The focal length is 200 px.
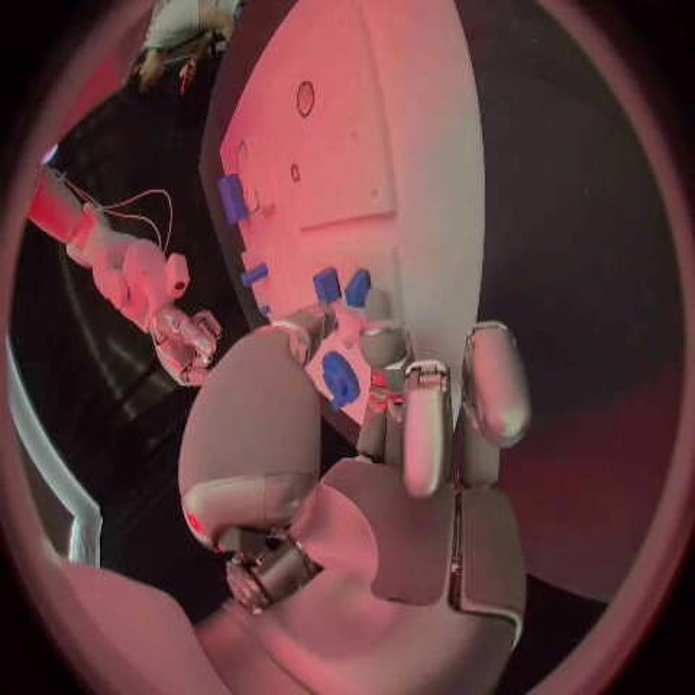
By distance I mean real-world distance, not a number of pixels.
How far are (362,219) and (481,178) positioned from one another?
3.15 inches

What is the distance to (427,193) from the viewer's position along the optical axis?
91 millimetres

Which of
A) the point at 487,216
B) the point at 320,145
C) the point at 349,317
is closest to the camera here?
the point at 487,216

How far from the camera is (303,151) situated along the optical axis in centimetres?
12.6

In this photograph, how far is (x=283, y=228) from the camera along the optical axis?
19.6cm

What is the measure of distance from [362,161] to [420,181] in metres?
0.04

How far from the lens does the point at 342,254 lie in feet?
0.50

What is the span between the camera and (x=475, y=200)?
7.7 centimetres

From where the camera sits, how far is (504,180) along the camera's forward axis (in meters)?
0.06

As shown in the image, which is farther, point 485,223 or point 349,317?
point 349,317

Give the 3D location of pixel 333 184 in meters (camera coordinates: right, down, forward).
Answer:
(-0.011, -0.094, 0.123)

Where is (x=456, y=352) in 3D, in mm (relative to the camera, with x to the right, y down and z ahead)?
(73, 2, 122)

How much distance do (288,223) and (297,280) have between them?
5.4 centimetres

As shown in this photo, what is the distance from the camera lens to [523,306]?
81 millimetres

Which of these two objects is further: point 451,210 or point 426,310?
point 426,310

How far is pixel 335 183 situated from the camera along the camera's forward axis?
0.12 meters

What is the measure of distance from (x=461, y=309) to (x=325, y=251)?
117mm

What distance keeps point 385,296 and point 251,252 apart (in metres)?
0.27

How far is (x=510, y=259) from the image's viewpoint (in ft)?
0.25

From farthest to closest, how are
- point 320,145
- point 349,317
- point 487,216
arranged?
point 349,317 > point 320,145 > point 487,216

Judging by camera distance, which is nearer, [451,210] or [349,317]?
[451,210]

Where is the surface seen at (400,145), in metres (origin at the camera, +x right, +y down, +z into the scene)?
(0.029, -0.092, 0.087)
